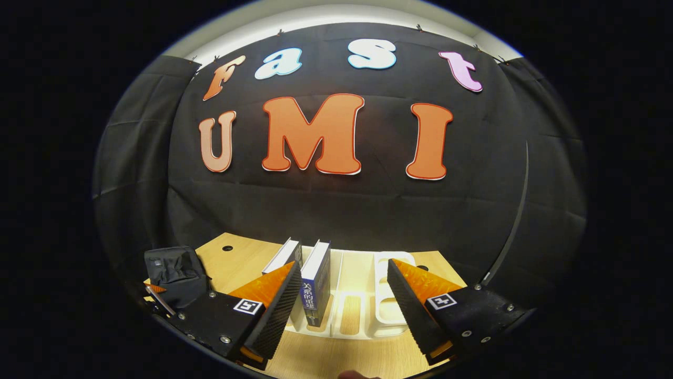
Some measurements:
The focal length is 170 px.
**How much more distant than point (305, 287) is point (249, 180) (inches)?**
Approximately 15.5 inches.

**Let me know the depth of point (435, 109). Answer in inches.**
Approximately 17.8 inches.

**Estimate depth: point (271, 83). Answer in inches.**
Approximately 19.3 inches.

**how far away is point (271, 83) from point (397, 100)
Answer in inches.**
Approximately 18.9 inches.

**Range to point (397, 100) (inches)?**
Approximately 18.3 inches.

